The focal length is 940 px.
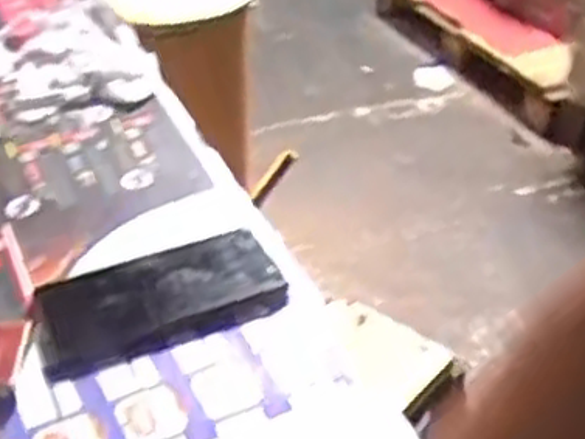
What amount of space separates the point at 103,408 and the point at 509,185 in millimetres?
1608

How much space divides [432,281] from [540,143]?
1.678 ft

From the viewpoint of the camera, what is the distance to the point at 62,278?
66.3 cm

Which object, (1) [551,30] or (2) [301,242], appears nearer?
(2) [301,242]

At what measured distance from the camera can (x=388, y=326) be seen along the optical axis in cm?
82.8

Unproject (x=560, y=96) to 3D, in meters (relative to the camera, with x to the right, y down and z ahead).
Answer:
(0.632, -0.288, 2.194)

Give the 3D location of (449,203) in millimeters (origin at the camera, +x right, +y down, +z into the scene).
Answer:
(336, -33, 2012)

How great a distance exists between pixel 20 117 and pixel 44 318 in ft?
0.88

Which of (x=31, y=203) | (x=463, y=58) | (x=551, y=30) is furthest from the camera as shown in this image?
(x=463, y=58)

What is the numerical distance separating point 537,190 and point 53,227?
1.53m

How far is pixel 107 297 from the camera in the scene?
63.1 cm

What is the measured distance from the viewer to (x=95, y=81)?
0.85 m

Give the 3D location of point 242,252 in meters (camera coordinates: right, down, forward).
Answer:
(-0.035, 0.023, 0.670)

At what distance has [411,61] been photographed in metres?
2.82

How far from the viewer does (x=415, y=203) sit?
1990 millimetres

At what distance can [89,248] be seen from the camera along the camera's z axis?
692mm

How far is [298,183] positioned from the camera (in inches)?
74.67

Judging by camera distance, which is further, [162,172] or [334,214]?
[334,214]

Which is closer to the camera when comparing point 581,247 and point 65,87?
point 65,87

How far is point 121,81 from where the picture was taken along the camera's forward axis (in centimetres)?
85.8

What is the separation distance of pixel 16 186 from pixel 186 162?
0.446ft

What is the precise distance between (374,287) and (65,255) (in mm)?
1171

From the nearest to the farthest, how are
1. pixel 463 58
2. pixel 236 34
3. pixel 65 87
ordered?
pixel 65 87, pixel 236 34, pixel 463 58
